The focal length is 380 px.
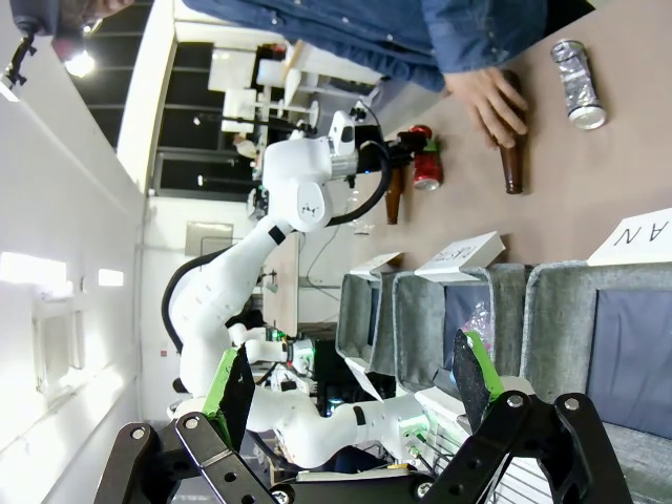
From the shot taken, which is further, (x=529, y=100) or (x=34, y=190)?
(x=34, y=190)

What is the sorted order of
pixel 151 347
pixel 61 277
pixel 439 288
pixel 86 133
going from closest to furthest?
pixel 439 288, pixel 61 277, pixel 86 133, pixel 151 347

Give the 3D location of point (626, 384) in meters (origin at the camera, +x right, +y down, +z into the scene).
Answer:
(0.333, 0.145, 0.332)

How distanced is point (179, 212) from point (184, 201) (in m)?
0.18

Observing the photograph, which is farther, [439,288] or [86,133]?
[86,133]

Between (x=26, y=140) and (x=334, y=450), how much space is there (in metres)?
2.60

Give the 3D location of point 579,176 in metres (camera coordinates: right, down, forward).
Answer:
(0.316, -0.107, 0.422)

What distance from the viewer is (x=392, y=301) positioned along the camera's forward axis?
30.35 inches

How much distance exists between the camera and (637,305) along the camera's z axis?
1.089ft

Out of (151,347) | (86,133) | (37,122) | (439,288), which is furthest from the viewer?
(151,347)

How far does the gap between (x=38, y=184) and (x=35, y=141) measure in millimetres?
312

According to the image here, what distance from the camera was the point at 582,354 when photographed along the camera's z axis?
1.277ft

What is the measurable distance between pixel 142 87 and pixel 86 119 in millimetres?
1981

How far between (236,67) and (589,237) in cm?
550.5

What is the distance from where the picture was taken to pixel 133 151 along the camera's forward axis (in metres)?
4.58

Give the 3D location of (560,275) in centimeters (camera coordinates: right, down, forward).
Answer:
(25.9, 1.9, 39.1)

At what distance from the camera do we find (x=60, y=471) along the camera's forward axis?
1.93 meters

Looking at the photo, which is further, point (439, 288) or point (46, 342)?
point (46, 342)

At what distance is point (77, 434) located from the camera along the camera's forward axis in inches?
93.76

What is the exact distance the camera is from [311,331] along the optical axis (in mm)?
2099

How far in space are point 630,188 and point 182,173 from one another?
18.517 ft

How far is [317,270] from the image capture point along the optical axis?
224.4 centimetres

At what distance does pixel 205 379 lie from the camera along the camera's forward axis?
602 millimetres
